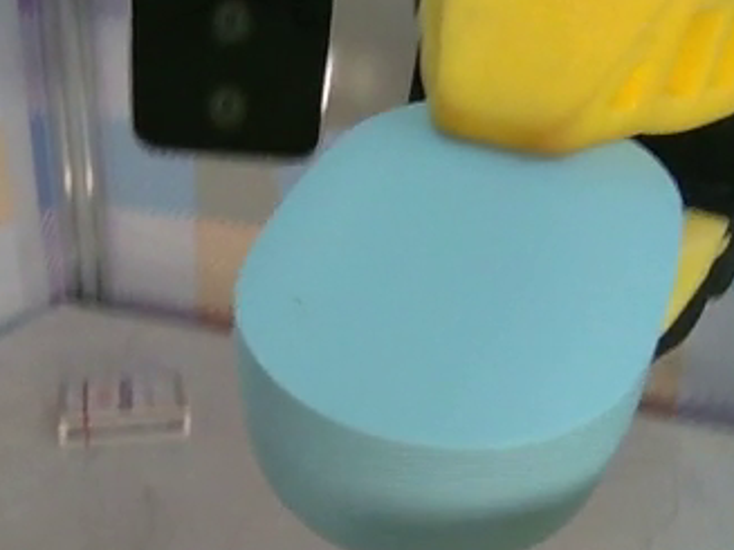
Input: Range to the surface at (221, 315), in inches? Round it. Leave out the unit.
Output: 34
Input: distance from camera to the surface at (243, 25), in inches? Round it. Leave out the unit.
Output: 7
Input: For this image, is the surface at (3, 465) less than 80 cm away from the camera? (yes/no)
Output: Yes
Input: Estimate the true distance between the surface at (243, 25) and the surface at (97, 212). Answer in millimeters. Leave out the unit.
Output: 715
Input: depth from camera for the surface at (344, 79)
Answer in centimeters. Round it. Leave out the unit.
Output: 20
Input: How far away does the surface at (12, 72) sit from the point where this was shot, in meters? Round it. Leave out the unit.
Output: 0.77
